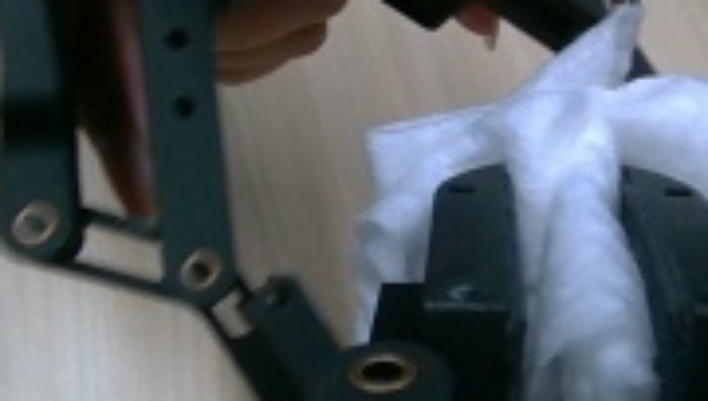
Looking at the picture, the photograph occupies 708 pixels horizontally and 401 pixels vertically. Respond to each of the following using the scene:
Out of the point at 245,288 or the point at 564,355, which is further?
the point at 245,288

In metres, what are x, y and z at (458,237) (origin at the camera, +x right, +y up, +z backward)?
(0.010, -0.003, -0.079)

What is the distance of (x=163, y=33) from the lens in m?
0.13

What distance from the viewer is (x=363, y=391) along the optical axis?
0.07 m

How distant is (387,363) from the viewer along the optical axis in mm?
69

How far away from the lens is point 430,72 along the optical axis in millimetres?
302

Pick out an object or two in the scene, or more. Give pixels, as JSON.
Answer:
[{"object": "crumpled white wipe", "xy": [568, 190]}]

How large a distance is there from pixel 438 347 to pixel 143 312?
0.18m

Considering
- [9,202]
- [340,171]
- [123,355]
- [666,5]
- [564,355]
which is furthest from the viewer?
[666,5]

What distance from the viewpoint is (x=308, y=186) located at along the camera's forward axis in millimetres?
270

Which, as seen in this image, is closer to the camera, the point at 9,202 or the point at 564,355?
the point at 564,355

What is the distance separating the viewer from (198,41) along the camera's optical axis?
0.13 meters

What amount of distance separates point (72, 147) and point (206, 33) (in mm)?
25

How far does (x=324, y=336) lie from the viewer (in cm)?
12.8

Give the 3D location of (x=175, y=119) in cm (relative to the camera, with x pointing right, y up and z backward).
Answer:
(-2.5, 1.2, -12.7)

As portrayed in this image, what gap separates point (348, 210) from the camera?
26.5 cm

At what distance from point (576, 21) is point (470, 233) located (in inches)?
3.31

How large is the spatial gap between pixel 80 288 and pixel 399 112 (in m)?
0.11
